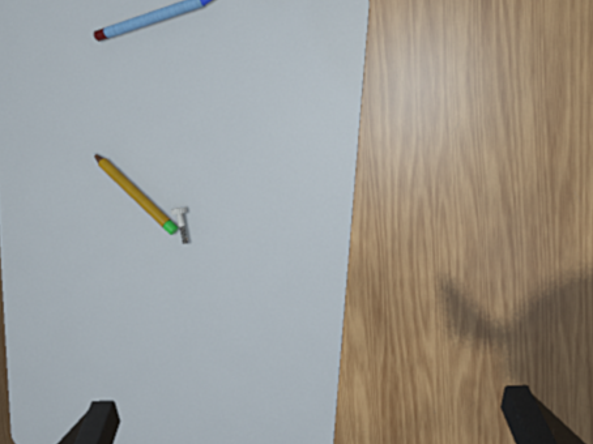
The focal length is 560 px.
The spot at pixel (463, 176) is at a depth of thirty-seven centimetres.
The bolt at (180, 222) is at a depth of forty-four centimetres.
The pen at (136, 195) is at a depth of forty-five centimetres.
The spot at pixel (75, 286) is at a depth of fifty centimetres.
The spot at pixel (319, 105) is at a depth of thirty-nine centimetres.
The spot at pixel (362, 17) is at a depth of thirty-seven centimetres.
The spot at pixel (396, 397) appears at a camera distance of forty-one centimetres.
